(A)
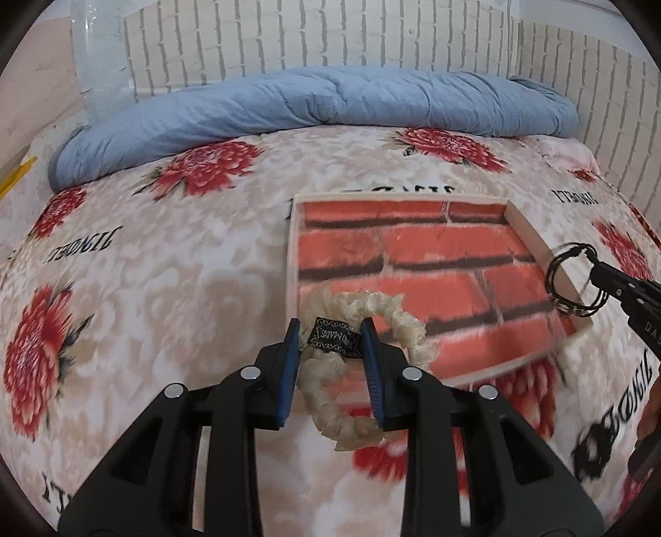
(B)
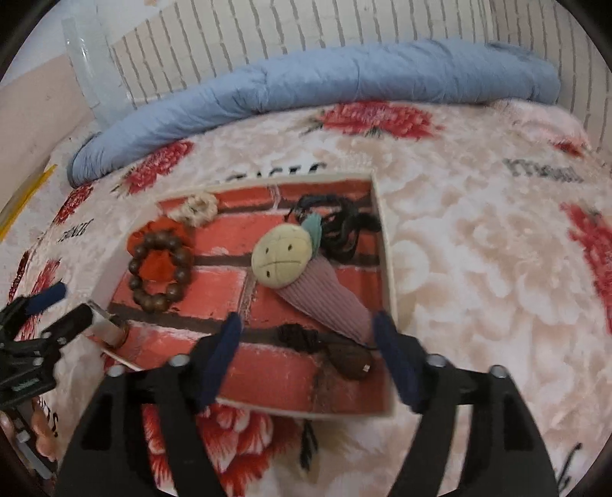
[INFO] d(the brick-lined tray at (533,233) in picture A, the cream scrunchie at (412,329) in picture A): 31.4 cm
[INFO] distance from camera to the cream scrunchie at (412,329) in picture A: 10.1 cm
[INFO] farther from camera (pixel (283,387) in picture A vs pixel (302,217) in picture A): pixel (302,217) in picture A
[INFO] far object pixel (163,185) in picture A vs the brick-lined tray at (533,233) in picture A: pixel (163,185) in picture A
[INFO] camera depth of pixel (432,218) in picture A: 32.6 cm
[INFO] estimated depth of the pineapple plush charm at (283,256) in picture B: 17.5 cm
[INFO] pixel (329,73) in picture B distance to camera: 47.6 cm
